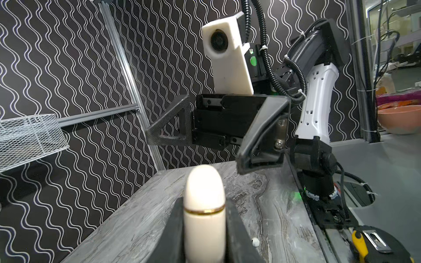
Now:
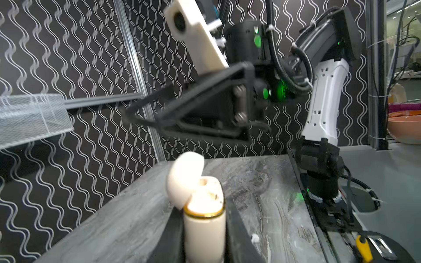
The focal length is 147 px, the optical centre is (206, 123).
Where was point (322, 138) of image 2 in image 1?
[314, 136]
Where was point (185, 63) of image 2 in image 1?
[177, 71]
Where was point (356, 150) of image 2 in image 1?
[350, 144]
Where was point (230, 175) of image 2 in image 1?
[229, 179]
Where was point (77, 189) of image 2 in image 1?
[76, 206]
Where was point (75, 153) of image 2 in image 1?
[73, 170]
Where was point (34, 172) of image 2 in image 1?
[31, 193]
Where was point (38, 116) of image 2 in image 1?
[32, 138]
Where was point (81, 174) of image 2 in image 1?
[80, 191]
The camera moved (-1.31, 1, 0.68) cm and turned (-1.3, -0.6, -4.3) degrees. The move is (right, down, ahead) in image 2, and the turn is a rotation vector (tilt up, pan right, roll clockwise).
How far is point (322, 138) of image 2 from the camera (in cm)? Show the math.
Match in image 1: (314, 136)
Lens distortion: small
With the camera's turn undone = (314, 136) rotated by (1.3, 0.6, 4.3) degrees = (315, 141)
Parallax in x = 315 − 322 = -7 px, too small to triangulate
Depth ≈ 33.0 cm
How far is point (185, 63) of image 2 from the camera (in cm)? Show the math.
Match in image 1: (177, 71)
Lens distortion: small, but non-square pixels can throw off triangulation
Depth ≈ 75.0 cm
